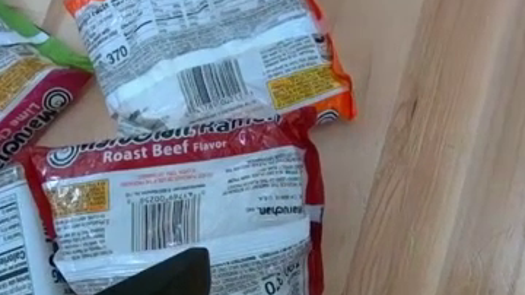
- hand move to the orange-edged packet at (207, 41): Left by 6.9 cm, up by 4.1 cm and forward by 14.5 cm
